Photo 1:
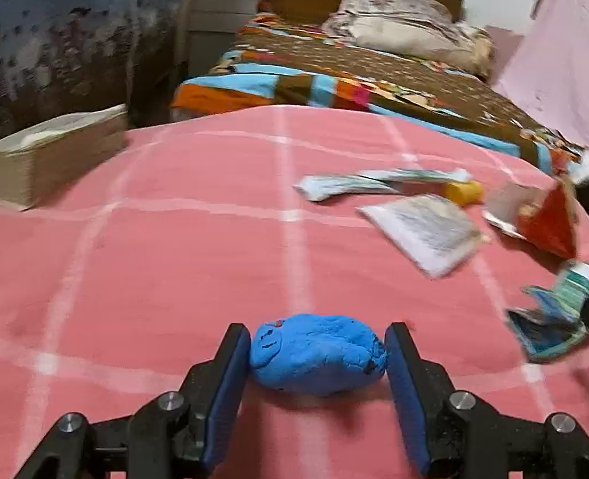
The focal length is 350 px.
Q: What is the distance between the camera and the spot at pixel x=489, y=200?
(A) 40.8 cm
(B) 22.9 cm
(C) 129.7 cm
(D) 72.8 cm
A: B
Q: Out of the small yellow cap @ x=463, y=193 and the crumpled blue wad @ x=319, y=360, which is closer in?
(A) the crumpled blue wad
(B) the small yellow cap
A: A
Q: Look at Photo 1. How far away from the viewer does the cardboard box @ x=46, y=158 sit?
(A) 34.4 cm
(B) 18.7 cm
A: B
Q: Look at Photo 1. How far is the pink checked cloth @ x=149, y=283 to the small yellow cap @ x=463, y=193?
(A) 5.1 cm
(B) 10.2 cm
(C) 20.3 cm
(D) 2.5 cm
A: C
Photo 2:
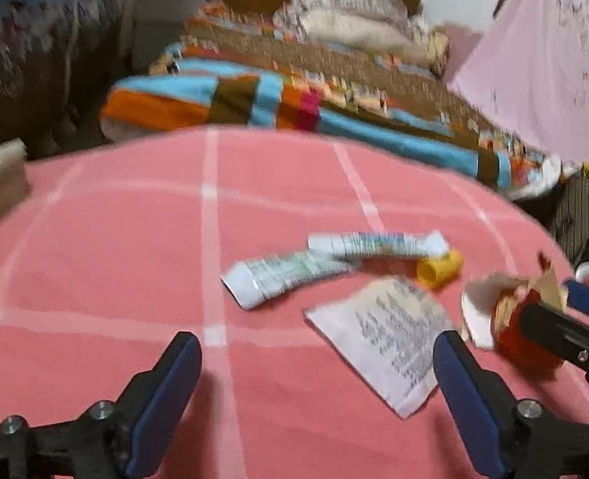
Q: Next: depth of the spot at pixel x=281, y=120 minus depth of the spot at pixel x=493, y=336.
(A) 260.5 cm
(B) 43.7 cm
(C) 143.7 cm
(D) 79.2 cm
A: B
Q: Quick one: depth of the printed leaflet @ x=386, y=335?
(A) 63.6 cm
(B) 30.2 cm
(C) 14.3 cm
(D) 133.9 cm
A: C
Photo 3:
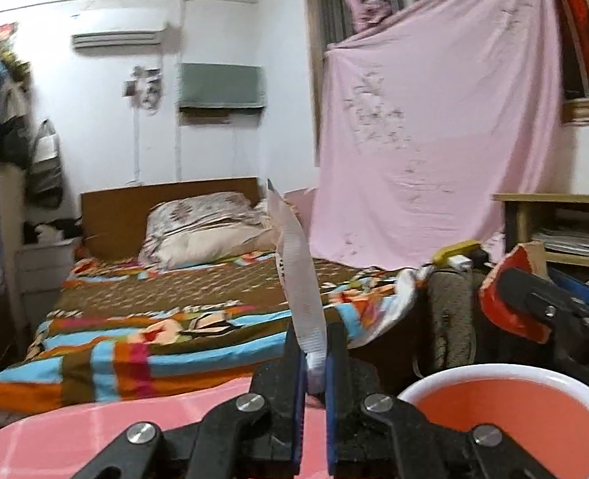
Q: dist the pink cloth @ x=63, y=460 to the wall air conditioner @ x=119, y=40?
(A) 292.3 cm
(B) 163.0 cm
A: A
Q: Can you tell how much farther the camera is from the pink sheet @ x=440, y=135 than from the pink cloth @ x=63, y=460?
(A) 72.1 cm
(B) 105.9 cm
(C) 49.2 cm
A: B
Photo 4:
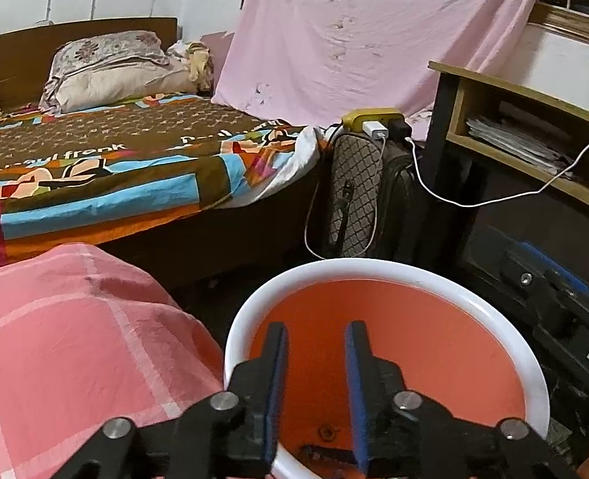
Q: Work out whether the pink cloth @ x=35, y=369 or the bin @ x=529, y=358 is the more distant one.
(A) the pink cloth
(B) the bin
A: B
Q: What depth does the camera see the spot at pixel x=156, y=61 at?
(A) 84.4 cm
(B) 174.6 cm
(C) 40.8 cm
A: B
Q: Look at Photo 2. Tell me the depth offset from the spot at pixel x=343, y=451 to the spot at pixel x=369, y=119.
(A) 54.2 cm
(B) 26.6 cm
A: A
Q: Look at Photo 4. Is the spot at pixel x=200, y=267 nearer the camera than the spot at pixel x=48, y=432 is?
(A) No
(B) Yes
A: A
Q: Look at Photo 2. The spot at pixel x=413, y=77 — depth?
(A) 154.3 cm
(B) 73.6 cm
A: A
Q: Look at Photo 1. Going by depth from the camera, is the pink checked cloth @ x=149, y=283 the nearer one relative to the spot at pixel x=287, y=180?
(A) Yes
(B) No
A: A
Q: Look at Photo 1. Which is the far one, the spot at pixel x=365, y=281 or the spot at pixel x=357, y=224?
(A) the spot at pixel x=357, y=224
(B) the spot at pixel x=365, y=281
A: A
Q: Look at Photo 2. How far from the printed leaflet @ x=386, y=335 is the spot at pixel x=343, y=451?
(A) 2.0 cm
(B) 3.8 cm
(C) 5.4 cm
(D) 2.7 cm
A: C
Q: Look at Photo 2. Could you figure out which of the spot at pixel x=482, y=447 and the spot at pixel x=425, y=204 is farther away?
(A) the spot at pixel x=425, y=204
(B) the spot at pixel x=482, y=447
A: A
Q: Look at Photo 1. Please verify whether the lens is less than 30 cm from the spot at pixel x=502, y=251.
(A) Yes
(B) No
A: A
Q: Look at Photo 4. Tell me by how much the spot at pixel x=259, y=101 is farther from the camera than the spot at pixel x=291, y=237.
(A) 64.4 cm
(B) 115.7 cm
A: A
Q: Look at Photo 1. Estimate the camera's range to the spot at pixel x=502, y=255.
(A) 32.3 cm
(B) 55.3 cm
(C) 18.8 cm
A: C
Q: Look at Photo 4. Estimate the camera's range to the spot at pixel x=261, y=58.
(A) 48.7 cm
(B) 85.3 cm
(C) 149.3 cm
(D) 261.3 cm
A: C
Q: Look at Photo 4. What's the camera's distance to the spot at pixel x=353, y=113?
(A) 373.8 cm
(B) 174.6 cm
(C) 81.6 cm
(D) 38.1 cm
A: C
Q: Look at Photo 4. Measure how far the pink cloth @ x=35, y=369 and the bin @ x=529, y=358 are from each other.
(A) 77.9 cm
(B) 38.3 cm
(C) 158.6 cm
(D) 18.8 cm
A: B
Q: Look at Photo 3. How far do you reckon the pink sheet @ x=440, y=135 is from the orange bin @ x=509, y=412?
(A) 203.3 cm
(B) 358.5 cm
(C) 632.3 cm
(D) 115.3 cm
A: D
